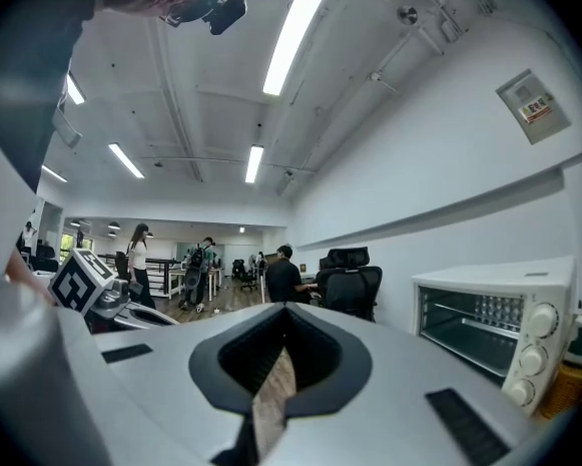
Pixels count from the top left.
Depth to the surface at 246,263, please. 547.2 centimeters.
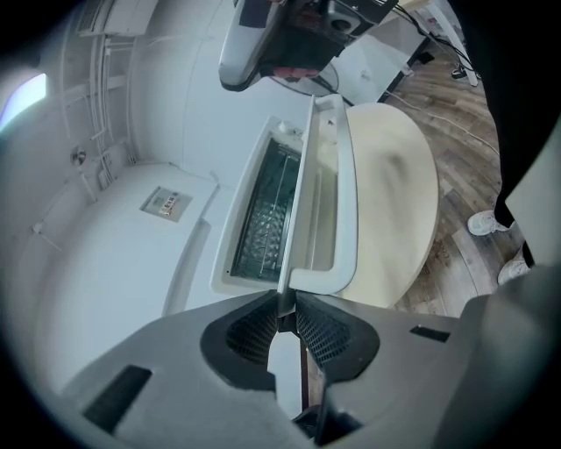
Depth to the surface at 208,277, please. 121.6 centimeters.
